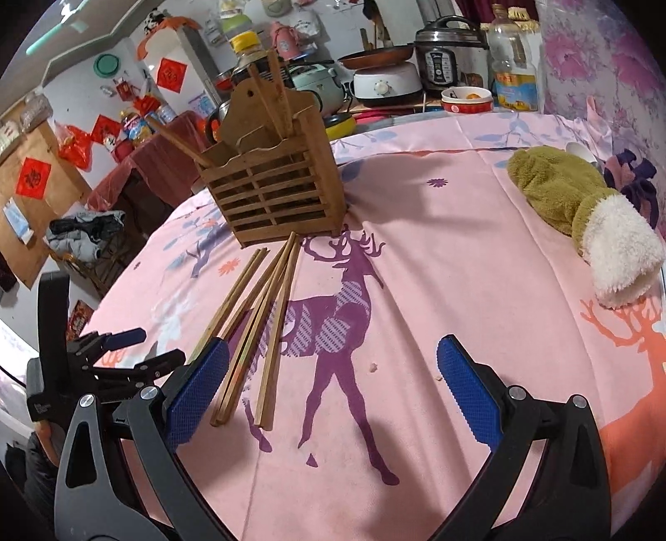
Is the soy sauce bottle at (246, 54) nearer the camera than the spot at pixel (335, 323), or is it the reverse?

The spot at pixel (335, 323) sits closer.

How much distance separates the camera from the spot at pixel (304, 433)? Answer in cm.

Approximately 14.1 cm.

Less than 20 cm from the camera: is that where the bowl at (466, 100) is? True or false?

False

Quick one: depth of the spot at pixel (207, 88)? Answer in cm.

I'd say 171.0 cm.

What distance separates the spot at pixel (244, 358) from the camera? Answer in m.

Its depth is about 0.195 m.

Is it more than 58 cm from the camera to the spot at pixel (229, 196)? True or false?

False

